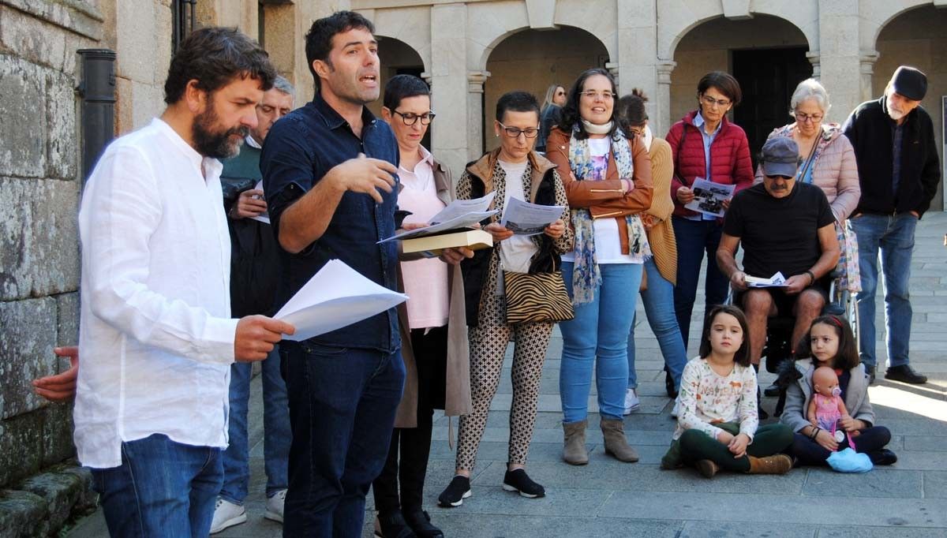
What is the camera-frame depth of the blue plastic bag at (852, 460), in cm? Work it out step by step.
Edges: (826, 461), (871, 461)
Real size parallel to the image plane ≈ 22.9 cm
Size in pixels = 871 - 826 = 45 px
Focal length ≈ 1190 px
Distance from the camera = focal length × real size / size in pixels = 1190 × 22.9 / 45 = 605.6 cm
